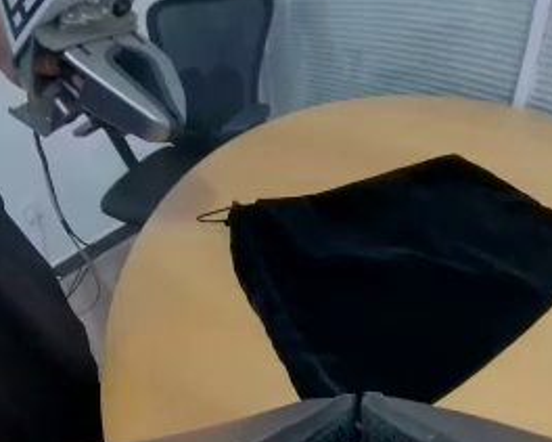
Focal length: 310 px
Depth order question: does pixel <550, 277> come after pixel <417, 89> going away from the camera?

No.

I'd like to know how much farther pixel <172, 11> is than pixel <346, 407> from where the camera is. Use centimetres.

101.4 cm.

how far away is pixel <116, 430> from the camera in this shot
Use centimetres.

18.5 cm.

